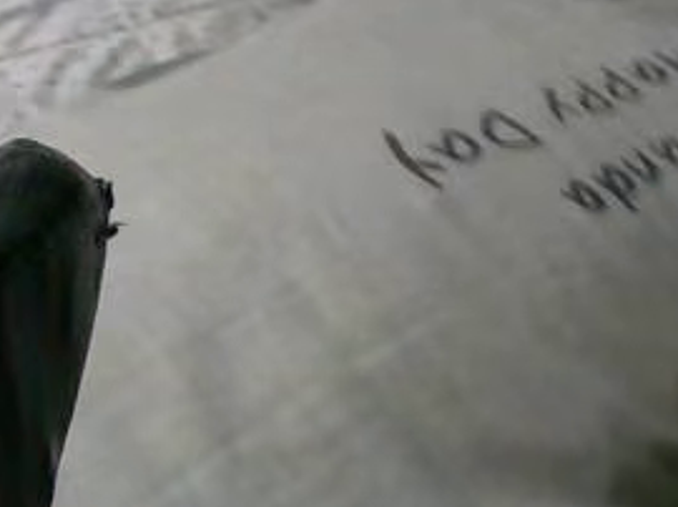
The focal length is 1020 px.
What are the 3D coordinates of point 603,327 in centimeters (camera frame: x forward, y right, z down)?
(33.2, 8.5, 2.3)

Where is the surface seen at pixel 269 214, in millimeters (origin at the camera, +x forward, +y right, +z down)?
(334, -22, -13)

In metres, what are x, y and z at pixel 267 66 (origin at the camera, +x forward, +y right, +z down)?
(0.419, -0.029, -0.077)

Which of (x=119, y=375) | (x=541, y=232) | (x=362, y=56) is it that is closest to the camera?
(x=119, y=375)

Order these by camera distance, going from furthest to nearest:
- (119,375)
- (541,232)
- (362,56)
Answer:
(362,56) > (541,232) > (119,375)

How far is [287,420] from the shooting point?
285 millimetres

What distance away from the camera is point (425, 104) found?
383 millimetres

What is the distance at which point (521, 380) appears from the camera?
31.1 cm

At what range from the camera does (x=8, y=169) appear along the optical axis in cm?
9.0

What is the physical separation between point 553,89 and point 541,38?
1.72 inches

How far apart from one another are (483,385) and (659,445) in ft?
0.213

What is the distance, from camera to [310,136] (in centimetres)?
36.6

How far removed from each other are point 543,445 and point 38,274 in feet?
0.805

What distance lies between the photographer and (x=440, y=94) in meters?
0.389

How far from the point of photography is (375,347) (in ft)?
0.994

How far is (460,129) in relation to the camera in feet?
1.220

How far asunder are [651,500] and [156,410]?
15.3cm

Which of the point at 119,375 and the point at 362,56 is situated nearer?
the point at 119,375

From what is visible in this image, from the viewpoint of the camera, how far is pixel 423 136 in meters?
0.367

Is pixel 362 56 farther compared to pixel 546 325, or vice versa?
pixel 362 56

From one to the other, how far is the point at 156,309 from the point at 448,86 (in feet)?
0.506

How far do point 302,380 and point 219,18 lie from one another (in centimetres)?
47.0
